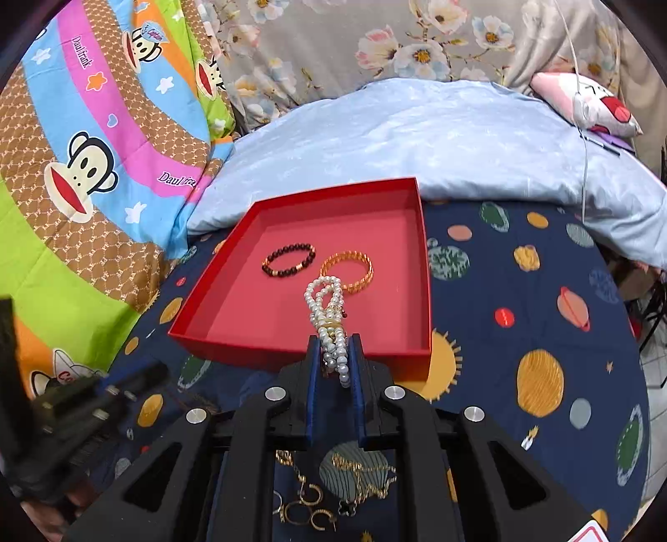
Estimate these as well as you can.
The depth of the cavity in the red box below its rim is 48 mm.
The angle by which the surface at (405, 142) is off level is 3 degrees.
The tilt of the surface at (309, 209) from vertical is 6 degrees.
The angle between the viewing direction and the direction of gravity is 49 degrees.
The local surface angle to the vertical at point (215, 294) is 1 degree.
